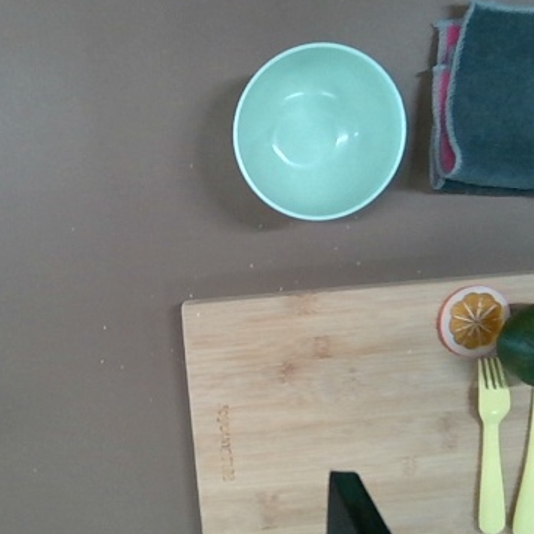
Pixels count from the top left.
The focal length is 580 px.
Input: Check the distance from my fingertips to the yellow fork near x=492, y=384.
A. 8.2 inches
B. 15.5 inches
Output: B. 15.5 inches
Input: Distance, please: fingertips to the mint bowl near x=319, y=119.
A. 13.4 inches
B. 3.5 inches
C. 6.8 inches
Output: A. 13.4 inches
Input: Would a 30 inches advance of the TCP along its approach vector fall short of the orange slice?
A. Yes
B. No
Output: B. No
Input: Camera view: the orange slice left or right of the gripper?
A. left
B. right
Output: B. right
